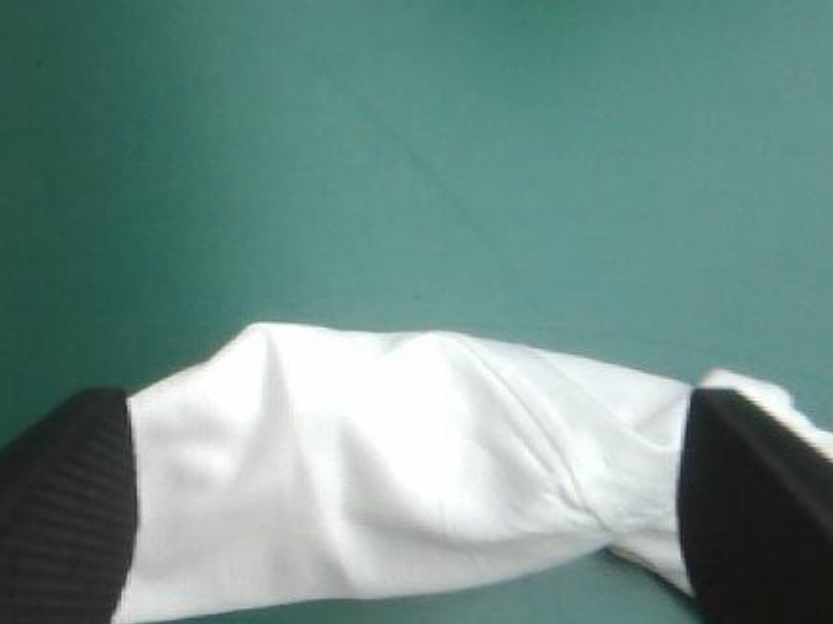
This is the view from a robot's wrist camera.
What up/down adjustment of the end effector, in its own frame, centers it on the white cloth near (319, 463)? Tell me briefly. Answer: It's 0.120 m down in the gripper's frame.
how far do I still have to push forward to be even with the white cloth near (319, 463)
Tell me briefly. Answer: 0.164 m along the approach axis.
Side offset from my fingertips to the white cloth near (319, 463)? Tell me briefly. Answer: 0.029 m left, approximately.
